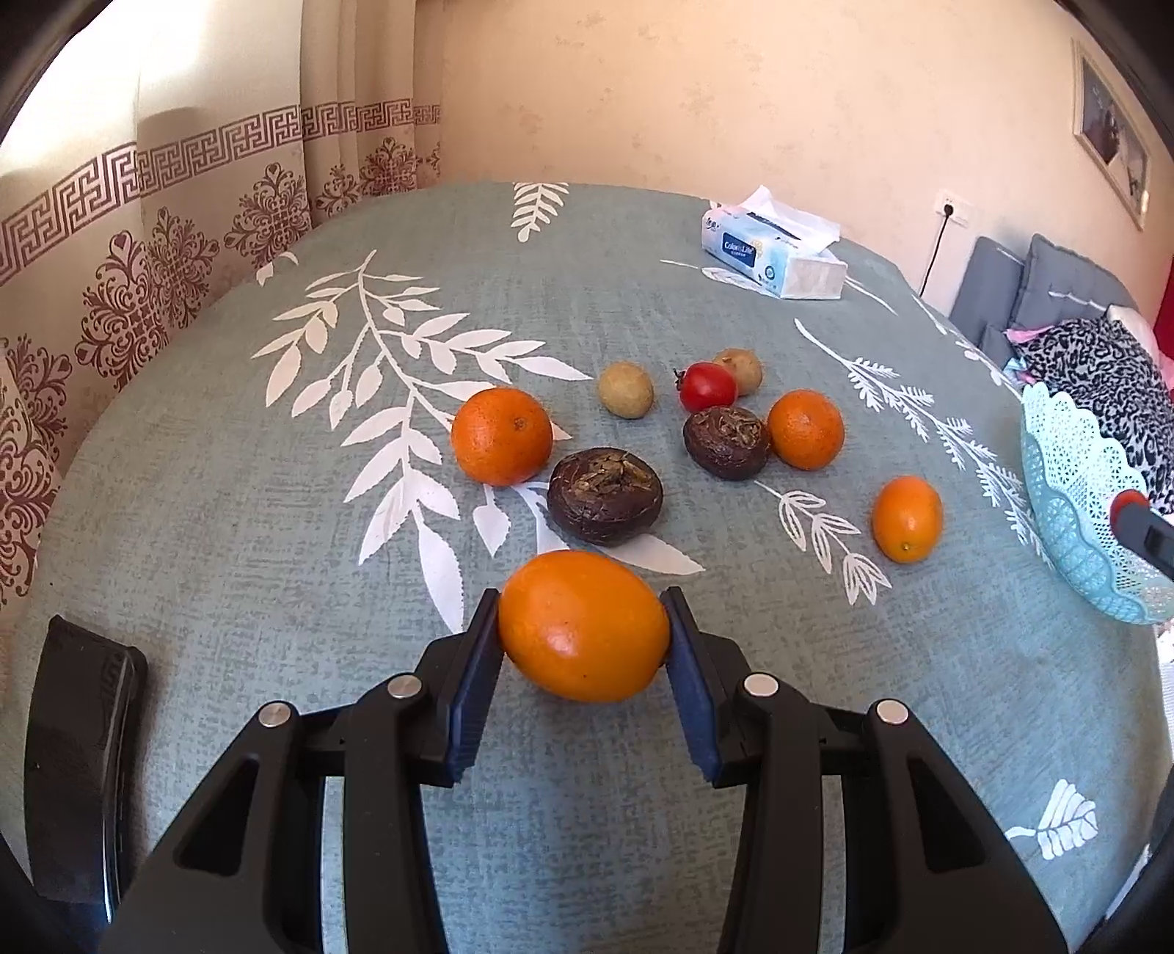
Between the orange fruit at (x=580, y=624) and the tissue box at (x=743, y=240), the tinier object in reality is the orange fruit.
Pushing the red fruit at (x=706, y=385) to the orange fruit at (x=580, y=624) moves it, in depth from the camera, closer
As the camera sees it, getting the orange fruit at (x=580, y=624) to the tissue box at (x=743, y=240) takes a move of 0.15m to the right, 0.25m up and 0.25m forward.
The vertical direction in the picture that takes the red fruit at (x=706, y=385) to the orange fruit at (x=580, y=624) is down.
